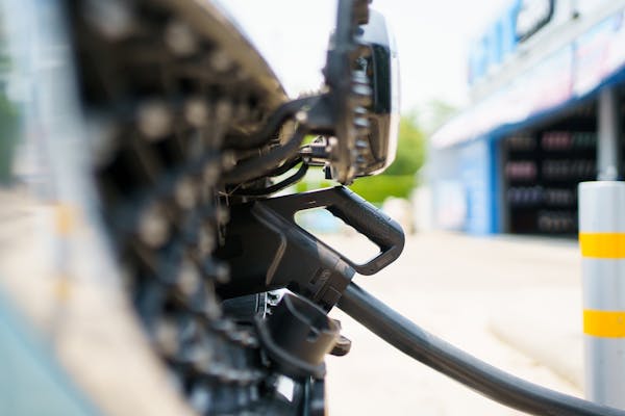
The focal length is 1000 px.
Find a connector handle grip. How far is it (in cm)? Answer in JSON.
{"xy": [351, 217], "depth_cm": 102.1}
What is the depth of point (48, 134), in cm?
95.2
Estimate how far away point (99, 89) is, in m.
0.954
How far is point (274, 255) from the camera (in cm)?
101.1
